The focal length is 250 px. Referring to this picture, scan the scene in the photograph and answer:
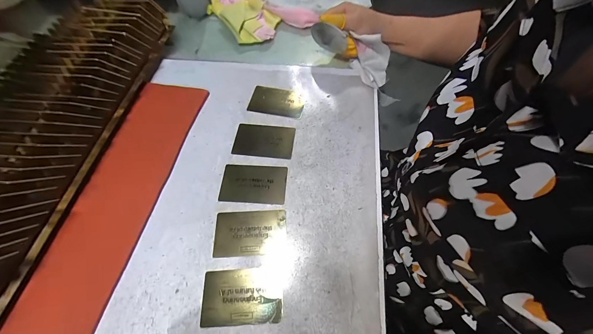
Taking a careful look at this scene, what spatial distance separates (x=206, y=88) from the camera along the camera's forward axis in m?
0.416

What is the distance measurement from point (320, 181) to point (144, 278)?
23.0 cm

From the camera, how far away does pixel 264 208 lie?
31.2 cm

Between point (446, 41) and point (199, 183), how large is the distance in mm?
431

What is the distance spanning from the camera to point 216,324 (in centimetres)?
25.7

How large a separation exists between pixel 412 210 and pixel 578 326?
132mm

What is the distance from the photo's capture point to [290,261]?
0.282 metres

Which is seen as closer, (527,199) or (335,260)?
(527,199)

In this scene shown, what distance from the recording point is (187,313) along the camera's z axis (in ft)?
0.862

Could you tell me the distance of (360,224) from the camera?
0.298 metres

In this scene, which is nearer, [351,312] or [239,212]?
[351,312]

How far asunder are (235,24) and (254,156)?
1.086 ft

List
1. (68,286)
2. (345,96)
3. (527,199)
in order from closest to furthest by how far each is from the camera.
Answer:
(527,199) < (68,286) < (345,96)

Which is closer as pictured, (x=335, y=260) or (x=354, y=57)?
(x=335, y=260)

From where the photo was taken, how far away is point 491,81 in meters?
0.182

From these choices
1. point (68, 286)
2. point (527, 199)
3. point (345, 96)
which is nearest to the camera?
point (527, 199)

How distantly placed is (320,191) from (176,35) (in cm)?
40.8

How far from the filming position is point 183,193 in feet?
1.066

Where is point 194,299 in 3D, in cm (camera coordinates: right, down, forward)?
(-10.9, 14.1, 26.9)

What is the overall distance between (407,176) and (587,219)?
0.380 ft

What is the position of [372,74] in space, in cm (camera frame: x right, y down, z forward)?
(11.7, -14.3, 38.9)

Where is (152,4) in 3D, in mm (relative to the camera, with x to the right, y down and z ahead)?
(-227, -256, 397)

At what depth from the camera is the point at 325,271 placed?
10.86 inches
